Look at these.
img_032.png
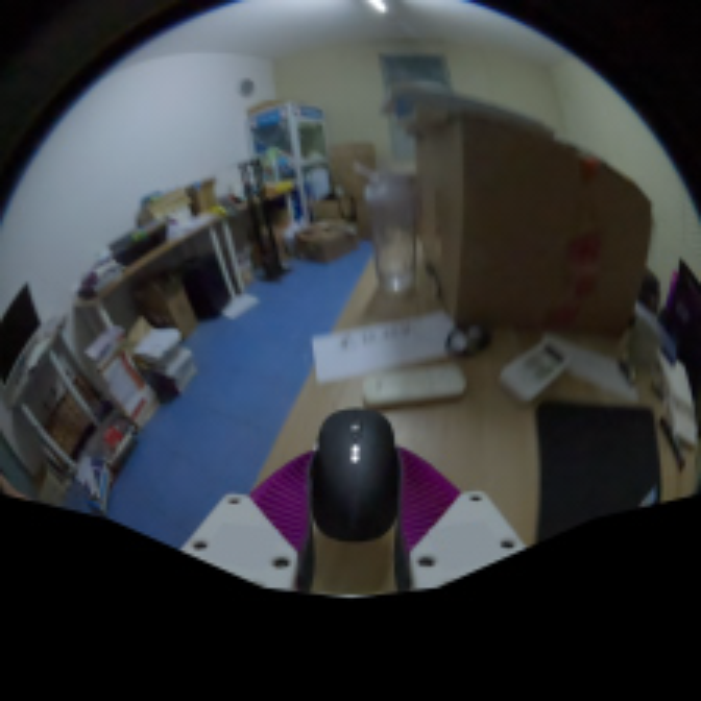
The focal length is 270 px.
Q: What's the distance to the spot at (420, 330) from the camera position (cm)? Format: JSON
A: {"answer_cm": 40.1}
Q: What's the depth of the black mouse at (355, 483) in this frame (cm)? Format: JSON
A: {"answer_cm": 13.1}
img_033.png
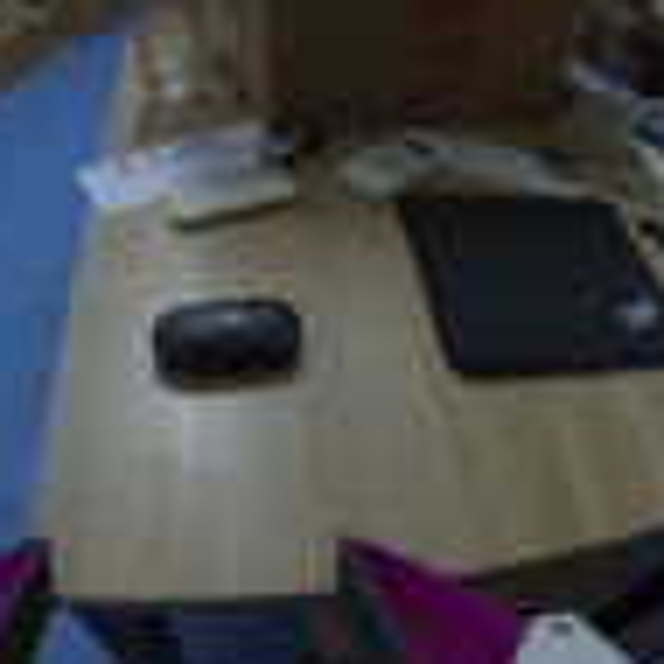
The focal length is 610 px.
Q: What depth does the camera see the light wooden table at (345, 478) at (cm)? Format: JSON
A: {"answer_cm": 36.5}
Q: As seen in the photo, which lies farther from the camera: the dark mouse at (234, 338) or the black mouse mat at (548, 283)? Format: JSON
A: {"answer": "black mouse mat"}
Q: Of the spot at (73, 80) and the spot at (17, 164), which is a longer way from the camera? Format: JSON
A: {"answer": "spot at (73, 80)"}
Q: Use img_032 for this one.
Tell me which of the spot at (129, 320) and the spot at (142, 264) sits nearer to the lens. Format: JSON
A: {"answer": "spot at (142, 264)"}
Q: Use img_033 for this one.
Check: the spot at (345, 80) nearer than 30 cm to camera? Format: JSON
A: {"answer": false}
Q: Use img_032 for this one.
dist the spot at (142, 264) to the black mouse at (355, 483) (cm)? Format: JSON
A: {"answer_cm": 172.2}
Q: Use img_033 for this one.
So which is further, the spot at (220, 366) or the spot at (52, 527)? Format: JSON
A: {"answer": "spot at (220, 366)"}
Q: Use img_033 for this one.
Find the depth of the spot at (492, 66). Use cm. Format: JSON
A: {"answer_cm": 66.1}
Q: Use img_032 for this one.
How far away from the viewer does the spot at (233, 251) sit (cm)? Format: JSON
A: {"answer_cm": 200.8}
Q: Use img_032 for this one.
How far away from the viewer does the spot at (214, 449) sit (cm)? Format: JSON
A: {"answer_cm": 105.8}
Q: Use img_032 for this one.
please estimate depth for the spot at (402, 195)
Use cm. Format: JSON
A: {"answer_cm": 36.8}
